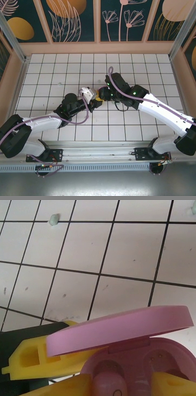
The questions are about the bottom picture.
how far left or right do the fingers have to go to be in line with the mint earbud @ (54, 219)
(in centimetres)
left 13.1 centimetres
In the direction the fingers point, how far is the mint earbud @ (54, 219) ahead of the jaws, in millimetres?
401 millimetres
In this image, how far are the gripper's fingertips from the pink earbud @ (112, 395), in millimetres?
10 millimetres
